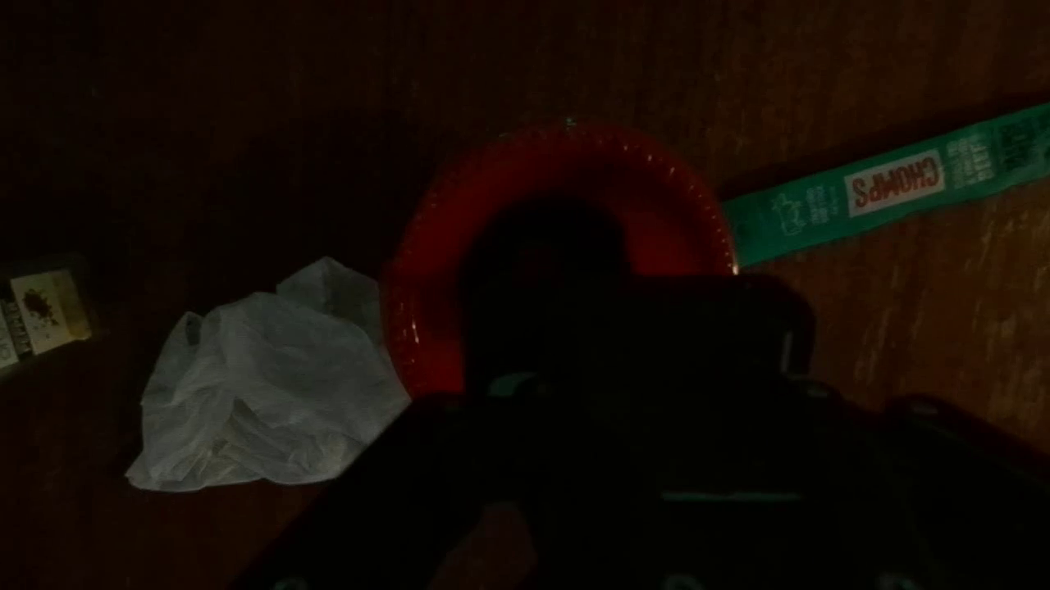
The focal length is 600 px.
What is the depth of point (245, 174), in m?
0.276
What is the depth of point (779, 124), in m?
0.284
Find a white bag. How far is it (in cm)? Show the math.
Pixel: (275, 394)
Opposite edges: (231, 304), (280, 483)
Apparent span = sqrt((280 - 231)^2 + (483 - 304)^2) = 186 px
Real span: about 9.1 cm
Distance from the camera = focal length * real span / apparent span = 600 * 9.1 / 186 = 29.4 cm
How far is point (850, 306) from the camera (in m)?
0.306
